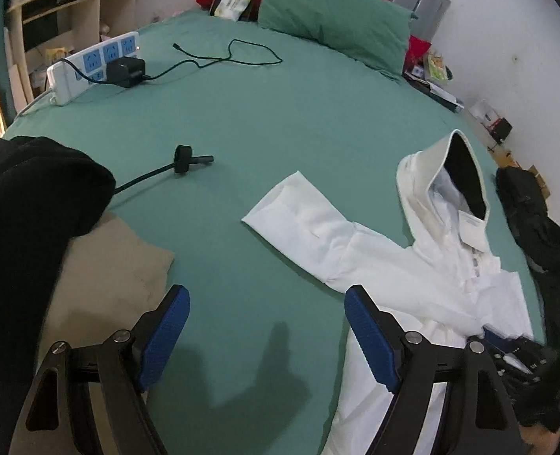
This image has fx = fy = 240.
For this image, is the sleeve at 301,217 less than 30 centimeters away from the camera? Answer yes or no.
yes
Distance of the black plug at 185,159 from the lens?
20.6 centimeters
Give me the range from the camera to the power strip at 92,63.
23.1 centimeters
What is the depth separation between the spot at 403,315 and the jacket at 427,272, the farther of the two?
3.3 centimeters
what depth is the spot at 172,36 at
45.4 centimeters
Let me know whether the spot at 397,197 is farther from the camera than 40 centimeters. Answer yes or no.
no
